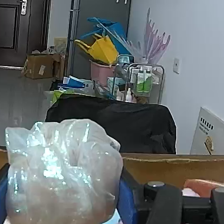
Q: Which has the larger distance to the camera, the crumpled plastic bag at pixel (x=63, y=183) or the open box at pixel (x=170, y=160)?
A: the open box
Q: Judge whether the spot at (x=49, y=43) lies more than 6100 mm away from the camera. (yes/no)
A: no
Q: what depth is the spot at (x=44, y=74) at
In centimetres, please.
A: around 405.3 cm
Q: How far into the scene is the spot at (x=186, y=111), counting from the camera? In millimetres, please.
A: around 1649 mm
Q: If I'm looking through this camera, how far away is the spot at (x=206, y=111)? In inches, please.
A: around 56.2 in
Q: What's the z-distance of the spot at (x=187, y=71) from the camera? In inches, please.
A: around 65.5 in
